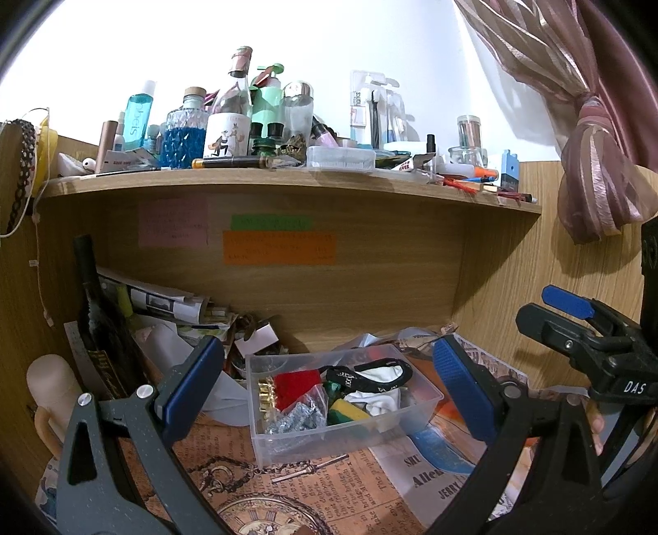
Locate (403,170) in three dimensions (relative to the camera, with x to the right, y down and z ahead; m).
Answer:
(0.084, -0.107, 0.263)

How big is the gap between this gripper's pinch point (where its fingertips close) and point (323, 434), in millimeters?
190

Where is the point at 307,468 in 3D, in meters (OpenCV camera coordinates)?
(-0.027, 0.254, 0.240)

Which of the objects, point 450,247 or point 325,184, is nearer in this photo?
point 325,184

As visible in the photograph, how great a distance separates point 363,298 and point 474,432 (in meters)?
0.456

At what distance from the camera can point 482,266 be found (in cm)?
48.3

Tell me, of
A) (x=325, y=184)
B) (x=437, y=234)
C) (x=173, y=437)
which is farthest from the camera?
(x=437, y=234)

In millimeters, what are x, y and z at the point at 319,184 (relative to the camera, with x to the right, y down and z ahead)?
(-9, -78, 232)

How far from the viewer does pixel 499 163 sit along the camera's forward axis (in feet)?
1.182

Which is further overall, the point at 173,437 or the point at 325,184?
the point at 325,184

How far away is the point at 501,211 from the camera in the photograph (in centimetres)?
41.7

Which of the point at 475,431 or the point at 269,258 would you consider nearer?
the point at 475,431

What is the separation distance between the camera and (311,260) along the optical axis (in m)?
0.474

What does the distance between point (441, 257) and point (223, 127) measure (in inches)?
19.88

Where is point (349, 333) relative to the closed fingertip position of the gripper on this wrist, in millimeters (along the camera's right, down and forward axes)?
(45, 111, 402)

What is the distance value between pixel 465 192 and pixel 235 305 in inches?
16.94

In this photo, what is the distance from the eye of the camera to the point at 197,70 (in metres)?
0.347

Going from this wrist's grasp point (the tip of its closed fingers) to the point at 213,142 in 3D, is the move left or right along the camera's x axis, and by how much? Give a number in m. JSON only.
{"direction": "left", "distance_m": 0.121}

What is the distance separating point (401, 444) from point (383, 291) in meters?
0.316

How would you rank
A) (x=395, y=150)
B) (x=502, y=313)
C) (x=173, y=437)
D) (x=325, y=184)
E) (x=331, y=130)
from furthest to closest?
1. (x=502, y=313)
2. (x=331, y=130)
3. (x=395, y=150)
4. (x=325, y=184)
5. (x=173, y=437)

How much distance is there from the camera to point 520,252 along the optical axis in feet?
1.242

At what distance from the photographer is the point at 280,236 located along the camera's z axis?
450mm

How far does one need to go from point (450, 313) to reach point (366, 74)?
22.76 inches

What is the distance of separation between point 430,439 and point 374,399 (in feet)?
0.374

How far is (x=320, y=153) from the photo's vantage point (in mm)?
210

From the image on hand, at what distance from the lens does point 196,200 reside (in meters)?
0.395

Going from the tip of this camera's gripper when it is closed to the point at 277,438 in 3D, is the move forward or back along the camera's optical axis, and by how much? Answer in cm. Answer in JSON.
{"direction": "forward", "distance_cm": 8.9}
